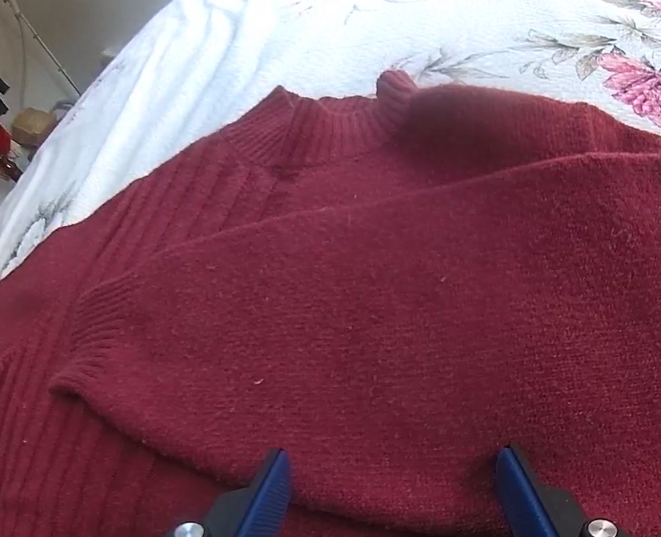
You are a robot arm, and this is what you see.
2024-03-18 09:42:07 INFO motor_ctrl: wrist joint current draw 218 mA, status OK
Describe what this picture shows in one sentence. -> A dark red knitted sweater with a ribbed collar lies with a sleeve folded across it on white floral fabric, with two blue-padded gripper fingers at the bottom edge.
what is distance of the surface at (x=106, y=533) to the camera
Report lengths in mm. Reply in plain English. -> The estimated depth of the surface at (x=106, y=533) from the camera is 133mm.
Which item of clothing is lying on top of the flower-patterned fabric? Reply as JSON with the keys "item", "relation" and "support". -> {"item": "sweater", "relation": "on", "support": "flower-patterned fabric"}
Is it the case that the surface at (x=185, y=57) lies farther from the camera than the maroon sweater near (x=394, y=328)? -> yes
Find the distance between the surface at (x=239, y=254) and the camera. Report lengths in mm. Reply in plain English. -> In this image, the depth of the surface at (x=239, y=254) is roughly 204mm.
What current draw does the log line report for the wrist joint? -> 218 mA
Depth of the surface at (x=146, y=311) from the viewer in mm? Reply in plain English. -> Seen from the camera, the surface at (x=146, y=311) lies at a depth of 208mm.
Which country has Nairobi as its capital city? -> Kenya
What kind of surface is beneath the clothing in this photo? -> White fabric with a floral print
